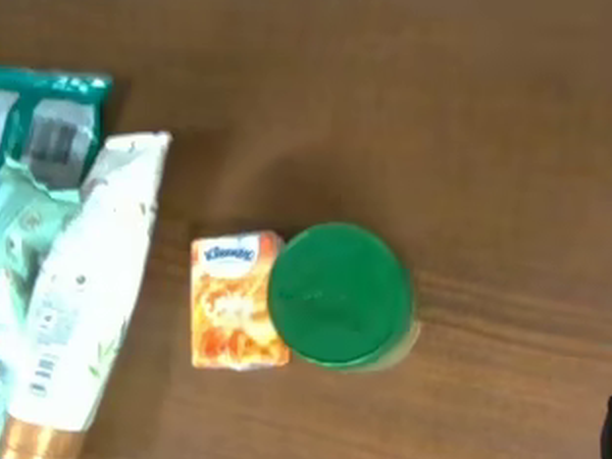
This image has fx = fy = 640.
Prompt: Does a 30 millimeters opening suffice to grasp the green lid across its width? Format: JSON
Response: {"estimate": false}

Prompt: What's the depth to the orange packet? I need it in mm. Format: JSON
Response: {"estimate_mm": 362}

